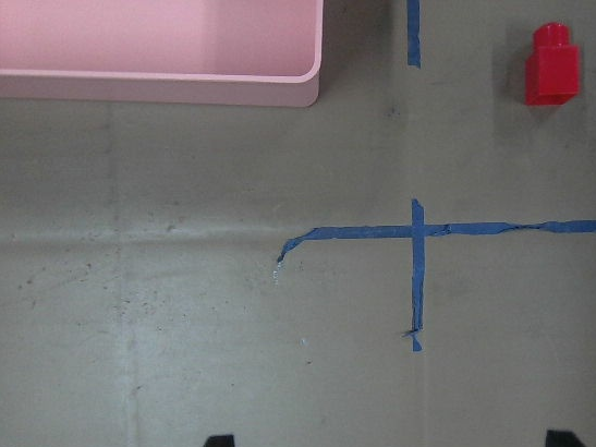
The longest visible dimension of the red block is 5.9 cm.
Looking through the camera, the red block is about 38.0 cm away.
